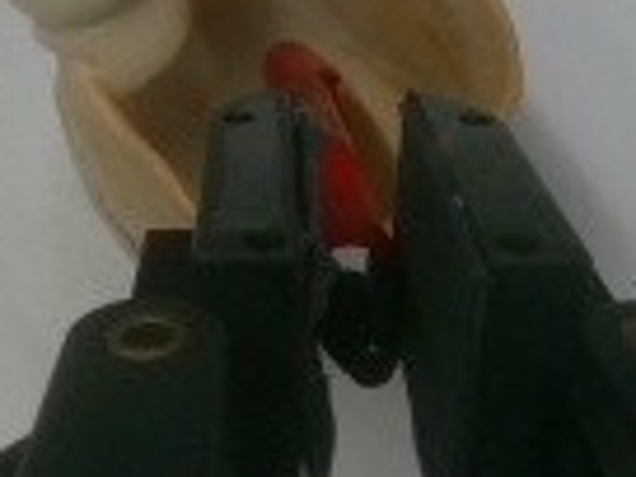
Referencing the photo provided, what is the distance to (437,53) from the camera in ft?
0.595

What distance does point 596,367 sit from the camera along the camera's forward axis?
6.9 centimetres

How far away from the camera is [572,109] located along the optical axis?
0.243 m

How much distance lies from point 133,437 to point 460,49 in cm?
12.2

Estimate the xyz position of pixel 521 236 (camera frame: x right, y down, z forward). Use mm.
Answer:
(15, 0, 77)

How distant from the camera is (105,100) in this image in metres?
0.151

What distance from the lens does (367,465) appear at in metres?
0.216

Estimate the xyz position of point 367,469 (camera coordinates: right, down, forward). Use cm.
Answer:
(1.0, 4.7, 21.5)

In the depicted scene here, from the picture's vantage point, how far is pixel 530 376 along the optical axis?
0.249ft

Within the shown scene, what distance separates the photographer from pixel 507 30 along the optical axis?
15.9 centimetres

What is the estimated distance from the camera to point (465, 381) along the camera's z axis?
7.7cm

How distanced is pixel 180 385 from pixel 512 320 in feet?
0.080

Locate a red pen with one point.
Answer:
[329,180]
